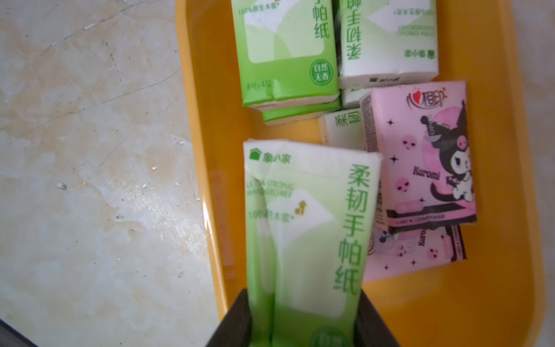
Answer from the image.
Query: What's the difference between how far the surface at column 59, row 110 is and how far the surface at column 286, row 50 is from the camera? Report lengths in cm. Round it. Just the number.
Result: 8
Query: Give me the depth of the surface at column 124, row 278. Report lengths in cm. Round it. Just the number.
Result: 20
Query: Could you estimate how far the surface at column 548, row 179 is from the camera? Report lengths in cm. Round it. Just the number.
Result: 17
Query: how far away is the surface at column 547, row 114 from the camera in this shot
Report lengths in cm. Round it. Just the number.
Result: 17
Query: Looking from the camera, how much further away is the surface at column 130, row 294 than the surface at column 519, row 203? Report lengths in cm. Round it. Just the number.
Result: 9
